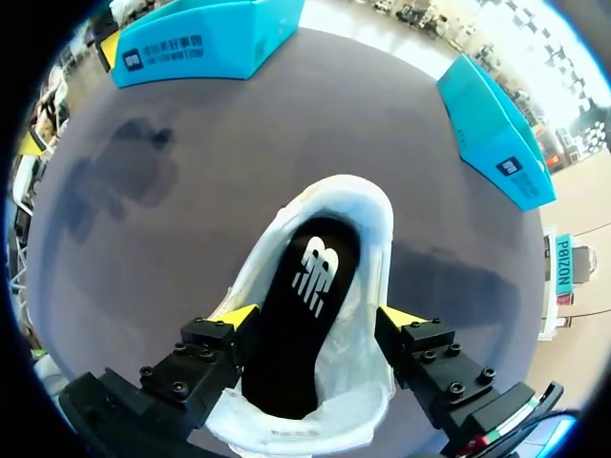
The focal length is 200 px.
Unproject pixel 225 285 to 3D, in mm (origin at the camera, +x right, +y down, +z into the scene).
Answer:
(-91, 50, 177)

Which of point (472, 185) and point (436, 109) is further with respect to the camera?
point (436, 109)

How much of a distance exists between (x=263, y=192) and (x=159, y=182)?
5.28 inches

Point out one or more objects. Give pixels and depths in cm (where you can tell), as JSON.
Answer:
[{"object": "black insole", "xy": [305, 287], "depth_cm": 14.8}, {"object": "shoe", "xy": [374, 259]}]

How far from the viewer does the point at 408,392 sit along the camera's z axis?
19.1cm

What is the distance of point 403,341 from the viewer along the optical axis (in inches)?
2.76

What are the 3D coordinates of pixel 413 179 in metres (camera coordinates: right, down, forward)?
(0.135, -0.078, 0.256)

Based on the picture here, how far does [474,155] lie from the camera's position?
281 mm

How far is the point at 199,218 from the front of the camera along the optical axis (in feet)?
0.600

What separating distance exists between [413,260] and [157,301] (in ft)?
0.993

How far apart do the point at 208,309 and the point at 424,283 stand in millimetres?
251

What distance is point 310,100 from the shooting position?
0.246 m

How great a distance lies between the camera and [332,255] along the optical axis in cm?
15.3

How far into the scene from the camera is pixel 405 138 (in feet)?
0.892

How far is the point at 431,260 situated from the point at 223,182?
273 mm

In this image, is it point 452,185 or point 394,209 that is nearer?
point 394,209

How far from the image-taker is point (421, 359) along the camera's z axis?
56mm

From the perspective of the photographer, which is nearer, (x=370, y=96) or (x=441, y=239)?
(x=441, y=239)
